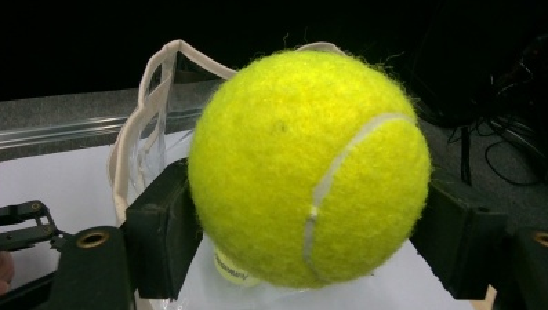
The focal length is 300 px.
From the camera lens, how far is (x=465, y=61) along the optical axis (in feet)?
4.337

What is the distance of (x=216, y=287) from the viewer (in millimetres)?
326

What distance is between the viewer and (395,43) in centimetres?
142.7

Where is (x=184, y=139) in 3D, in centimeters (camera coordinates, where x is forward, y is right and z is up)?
(42.5, -12.7, 2.1)

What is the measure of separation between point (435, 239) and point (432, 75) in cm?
160.9

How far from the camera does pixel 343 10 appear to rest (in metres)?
1.318

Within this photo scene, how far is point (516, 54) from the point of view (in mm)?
1421

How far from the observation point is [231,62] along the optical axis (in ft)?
4.433

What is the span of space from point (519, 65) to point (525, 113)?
37.1 cm

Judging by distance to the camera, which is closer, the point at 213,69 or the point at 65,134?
the point at 213,69

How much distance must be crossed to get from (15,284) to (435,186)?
0.396m

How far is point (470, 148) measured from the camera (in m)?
1.457

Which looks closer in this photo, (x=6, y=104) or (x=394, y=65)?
(x=6, y=104)

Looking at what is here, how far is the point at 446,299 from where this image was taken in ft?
1.148

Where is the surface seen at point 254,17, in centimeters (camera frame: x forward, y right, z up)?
(121.8, -7.8, 55.9)

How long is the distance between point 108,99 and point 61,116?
185 millimetres

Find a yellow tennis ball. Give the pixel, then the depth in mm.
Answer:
[308,164], 49 mm

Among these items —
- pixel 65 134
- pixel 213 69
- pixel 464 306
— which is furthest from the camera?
pixel 65 134
